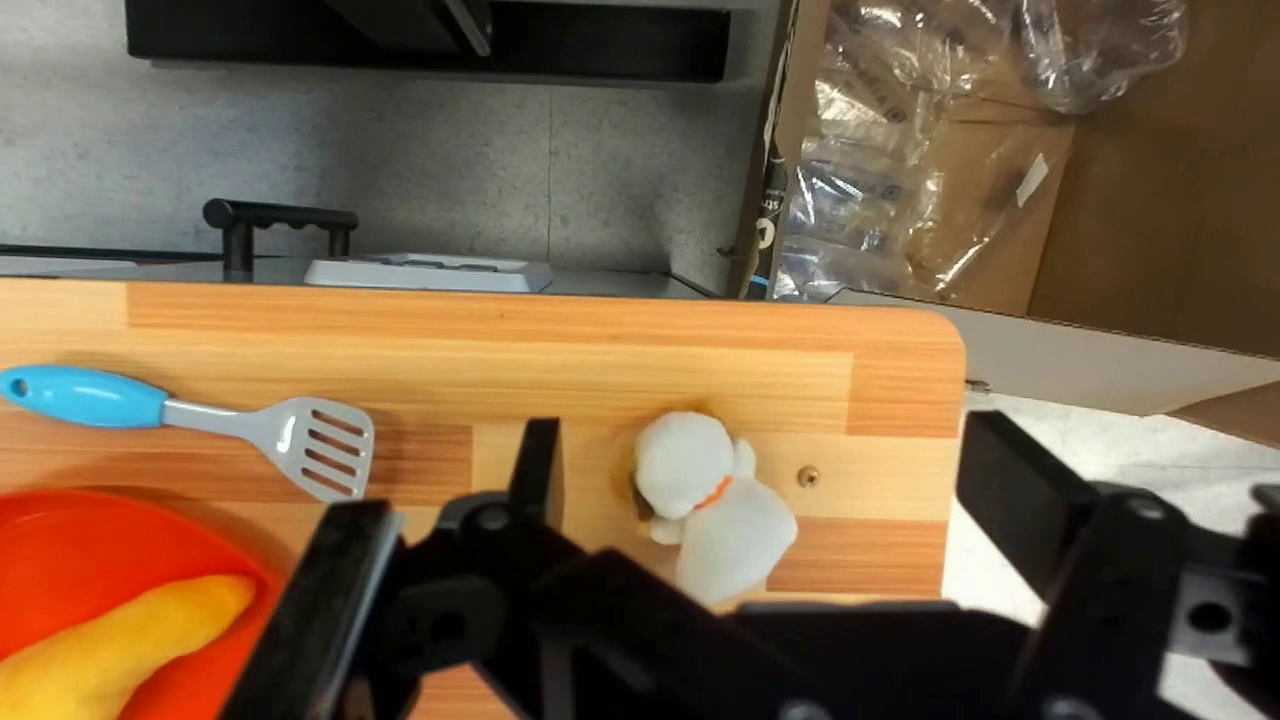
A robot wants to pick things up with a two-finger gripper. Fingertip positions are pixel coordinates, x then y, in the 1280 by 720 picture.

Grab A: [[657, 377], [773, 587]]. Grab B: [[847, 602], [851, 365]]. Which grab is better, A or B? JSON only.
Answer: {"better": "A", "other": "misses"}

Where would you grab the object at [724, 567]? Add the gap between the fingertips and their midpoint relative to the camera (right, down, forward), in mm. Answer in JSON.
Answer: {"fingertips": [[625, 542], [775, 442]], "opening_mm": 63, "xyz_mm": [21, 46, 257]}

